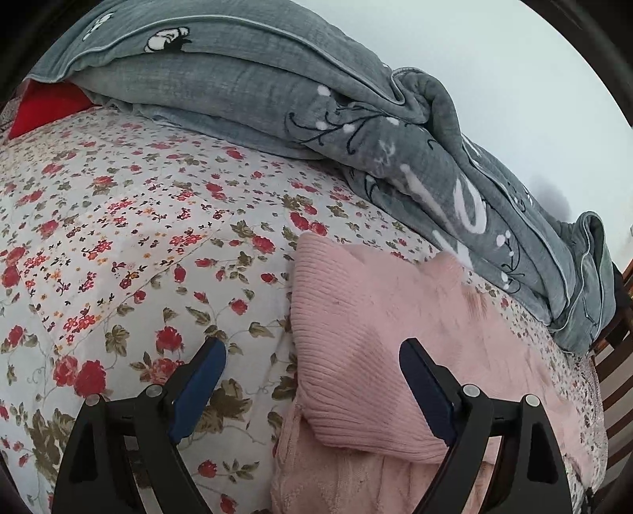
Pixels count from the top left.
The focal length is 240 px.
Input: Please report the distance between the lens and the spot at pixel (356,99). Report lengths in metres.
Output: about 0.267m
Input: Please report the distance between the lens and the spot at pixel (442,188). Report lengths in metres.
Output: about 0.289m
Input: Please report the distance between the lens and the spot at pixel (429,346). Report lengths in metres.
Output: about 0.169m
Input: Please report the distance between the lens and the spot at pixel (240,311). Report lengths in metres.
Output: about 0.136m
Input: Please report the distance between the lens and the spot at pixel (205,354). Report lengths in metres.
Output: about 0.091m
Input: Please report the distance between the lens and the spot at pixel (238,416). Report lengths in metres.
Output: about 0.096m
